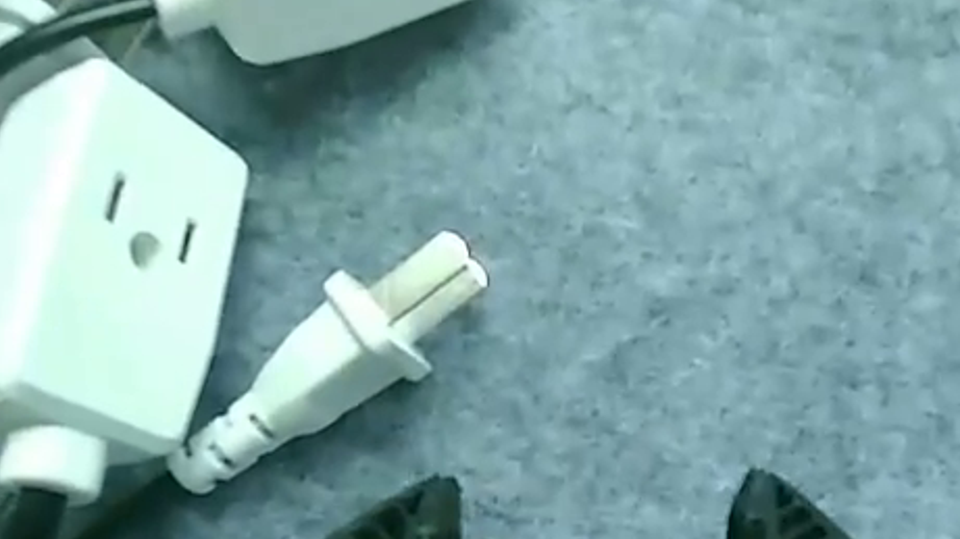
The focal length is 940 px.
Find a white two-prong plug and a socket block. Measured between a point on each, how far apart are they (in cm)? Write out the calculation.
White two-prong plug: at (365, 334), depth ≈ 12.7 cm
Socket block: at (82, 261), depth ≈ 11.4 cm
Offset across the image ≈ 3.3 cm
Depth offset = 12.7 - 11.4 = 1.3 cm
Straight-line distance = √(offset across the image² + depth offset²) = √(3.3² + 1.3²) = 3.5 cm
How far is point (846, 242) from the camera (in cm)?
15.6
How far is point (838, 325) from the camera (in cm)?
15.4
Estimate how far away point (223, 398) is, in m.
0.144
